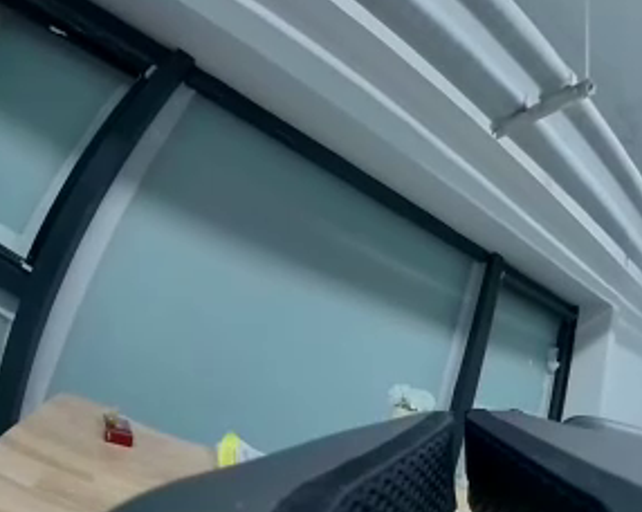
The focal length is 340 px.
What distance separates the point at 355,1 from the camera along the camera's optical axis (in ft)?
2.751

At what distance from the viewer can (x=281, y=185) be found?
1.288 metres

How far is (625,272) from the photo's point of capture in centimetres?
147.6

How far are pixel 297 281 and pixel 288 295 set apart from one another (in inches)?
2.29

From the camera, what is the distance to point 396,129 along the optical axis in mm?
1110

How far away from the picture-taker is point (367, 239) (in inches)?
54.48

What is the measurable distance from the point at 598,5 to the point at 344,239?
1904 mm

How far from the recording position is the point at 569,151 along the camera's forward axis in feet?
3.204

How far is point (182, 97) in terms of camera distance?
1186 millimetres

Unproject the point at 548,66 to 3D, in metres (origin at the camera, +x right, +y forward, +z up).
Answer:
(0.601, 0.712, 0.549)

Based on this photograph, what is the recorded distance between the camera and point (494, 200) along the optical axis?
1259 mm

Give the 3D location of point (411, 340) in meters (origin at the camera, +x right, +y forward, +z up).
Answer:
(0.373, 1.403, -0.368)

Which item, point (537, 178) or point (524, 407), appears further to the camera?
point (524, 407)

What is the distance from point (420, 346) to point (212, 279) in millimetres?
874

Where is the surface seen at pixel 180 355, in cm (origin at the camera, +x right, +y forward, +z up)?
(-45.5, 111.0, -31.1)

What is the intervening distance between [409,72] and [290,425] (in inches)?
51.01

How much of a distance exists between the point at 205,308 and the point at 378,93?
91.9cm

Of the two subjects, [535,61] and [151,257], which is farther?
[151,257]

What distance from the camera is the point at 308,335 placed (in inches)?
49.52

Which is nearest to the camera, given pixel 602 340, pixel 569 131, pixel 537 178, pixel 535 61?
pixel 535 61

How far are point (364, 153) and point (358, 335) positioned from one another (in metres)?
0.697

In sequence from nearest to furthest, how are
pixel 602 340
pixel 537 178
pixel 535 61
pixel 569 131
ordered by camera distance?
1. pixel 535 61
2. pixel 569 131
3. pixel 537 178
4. pixel 602 340

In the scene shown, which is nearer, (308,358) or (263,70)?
(263,70)
